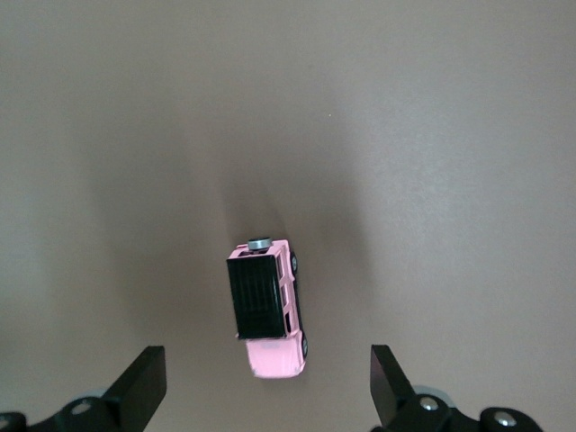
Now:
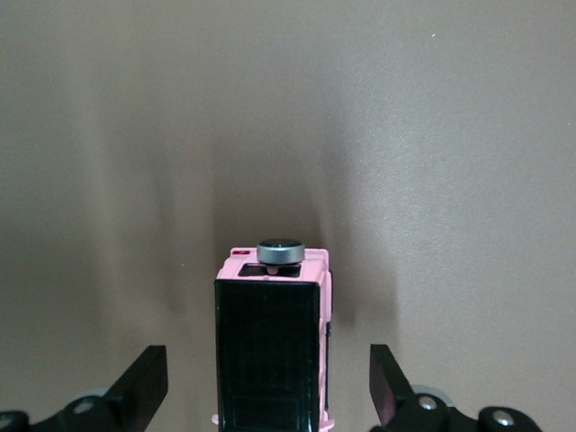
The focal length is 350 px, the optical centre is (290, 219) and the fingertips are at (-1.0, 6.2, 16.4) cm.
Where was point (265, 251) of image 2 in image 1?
[251, 243]
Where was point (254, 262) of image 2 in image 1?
[246, 250]
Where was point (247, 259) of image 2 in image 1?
[243, 249]
